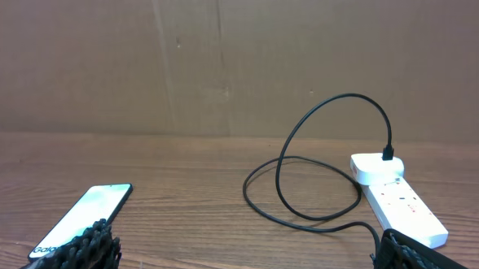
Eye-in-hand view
Are my finger tips less than 300 millimetres off from the phone? Answer yes or no.

No.

